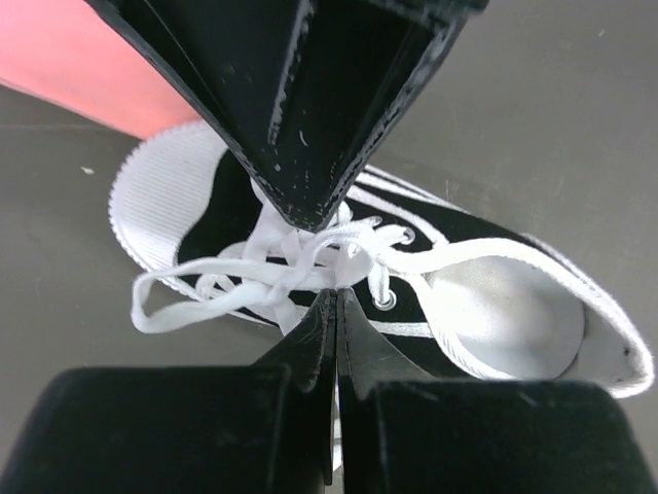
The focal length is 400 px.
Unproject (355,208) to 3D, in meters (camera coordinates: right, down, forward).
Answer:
(0.009, -0.017, 0.172)

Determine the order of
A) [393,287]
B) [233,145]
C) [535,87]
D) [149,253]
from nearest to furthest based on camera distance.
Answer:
[233,145] → [393,287] → [149,253] → [535,87]

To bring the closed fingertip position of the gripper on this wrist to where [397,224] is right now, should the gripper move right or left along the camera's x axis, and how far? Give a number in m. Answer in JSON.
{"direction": "right", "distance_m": 0.024}

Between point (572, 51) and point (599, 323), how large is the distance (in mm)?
164

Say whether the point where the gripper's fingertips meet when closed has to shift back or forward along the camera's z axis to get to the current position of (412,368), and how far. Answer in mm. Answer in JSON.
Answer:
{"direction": "back", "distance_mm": 69}

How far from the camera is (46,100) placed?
218 mm

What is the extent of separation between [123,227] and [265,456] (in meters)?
0.18

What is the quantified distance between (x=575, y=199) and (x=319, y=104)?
0.665ft

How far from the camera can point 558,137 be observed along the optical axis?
23.3 centimetres

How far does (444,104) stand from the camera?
23.1 centimetres

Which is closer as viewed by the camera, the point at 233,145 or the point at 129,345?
the point at 233,145

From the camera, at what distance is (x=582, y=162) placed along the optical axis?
234 mm

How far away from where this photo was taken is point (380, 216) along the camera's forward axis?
165 mm

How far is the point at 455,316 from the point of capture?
7.56 inches

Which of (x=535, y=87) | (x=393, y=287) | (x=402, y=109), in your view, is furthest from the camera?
(x=535, y=87)

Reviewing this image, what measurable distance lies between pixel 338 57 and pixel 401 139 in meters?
0.16

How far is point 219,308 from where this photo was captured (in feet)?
0.60

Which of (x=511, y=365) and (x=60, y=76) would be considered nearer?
(x=511, y=365)

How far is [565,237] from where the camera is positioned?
232 millimetres

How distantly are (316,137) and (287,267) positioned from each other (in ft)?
0.26

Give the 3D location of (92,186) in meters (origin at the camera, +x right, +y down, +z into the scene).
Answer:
(-0.135, -0.034, 0.221)

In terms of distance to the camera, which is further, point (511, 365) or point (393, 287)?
point (511, 365)

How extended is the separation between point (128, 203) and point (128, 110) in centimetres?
6.0

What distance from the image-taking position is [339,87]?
86 mm

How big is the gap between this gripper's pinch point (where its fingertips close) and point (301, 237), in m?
0.03

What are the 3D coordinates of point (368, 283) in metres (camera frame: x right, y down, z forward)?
(0.013, 0.013, 0.147)

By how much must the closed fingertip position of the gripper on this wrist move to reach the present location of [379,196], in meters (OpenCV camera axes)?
(0.019, -0.041, 0.025)
